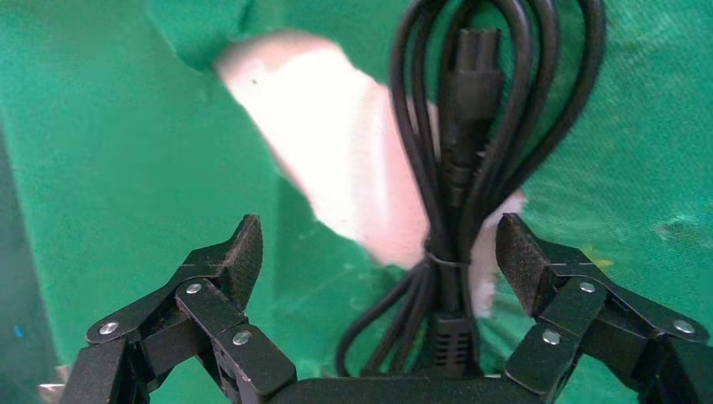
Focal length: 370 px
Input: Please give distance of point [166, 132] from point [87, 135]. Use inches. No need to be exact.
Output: 3 inches
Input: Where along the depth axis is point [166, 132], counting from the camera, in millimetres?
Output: 211 millimetres
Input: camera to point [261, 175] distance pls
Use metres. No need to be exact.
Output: 0.20 metres
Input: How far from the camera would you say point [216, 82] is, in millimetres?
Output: 186 millimetres
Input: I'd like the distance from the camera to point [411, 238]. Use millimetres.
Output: 179 millimetres
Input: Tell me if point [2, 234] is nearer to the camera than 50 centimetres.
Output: yes
